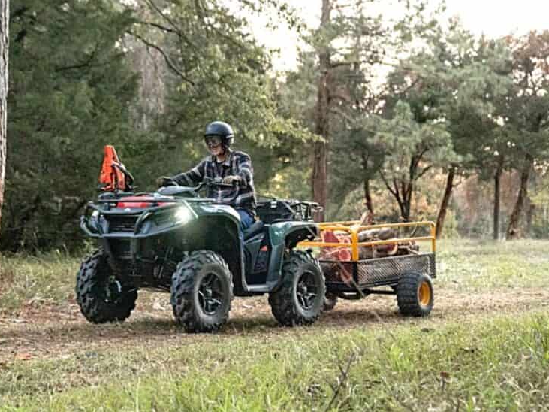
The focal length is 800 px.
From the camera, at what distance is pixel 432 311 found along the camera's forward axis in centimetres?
978

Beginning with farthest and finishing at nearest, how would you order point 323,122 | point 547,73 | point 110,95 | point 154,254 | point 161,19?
point 547,73, point 323,122, point 161,19, point 110,95, point 154,254

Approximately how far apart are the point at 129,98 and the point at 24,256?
375cm

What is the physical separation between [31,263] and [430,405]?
1022 centimetres

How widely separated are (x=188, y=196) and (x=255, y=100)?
8.21 meters

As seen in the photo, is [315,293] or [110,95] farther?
[110,95]

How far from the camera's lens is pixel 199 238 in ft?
25.5

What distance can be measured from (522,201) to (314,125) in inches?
506

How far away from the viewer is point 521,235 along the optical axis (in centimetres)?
4623

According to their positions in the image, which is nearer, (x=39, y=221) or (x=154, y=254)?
(x=154, y=254)

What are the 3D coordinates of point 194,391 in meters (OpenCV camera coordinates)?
(-0.40, 0.92, 3.99)

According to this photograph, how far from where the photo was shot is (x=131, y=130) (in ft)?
47.5

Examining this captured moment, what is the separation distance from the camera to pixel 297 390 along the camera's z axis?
13.2 ft

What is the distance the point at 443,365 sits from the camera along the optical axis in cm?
445

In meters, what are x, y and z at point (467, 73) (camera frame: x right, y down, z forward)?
(6.23, -4.29, 26.20)

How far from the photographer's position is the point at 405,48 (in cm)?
2402

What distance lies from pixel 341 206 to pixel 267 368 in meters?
38.3

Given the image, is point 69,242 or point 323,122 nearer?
point 69,242

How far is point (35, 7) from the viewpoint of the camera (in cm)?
1370

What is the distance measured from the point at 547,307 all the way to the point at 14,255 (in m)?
9.03

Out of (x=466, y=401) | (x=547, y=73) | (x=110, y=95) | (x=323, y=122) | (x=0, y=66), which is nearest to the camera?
(x=466, y=401)

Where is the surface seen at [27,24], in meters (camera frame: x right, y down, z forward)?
(-4.33, -3.18, 13.89)

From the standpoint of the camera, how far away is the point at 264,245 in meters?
8.24
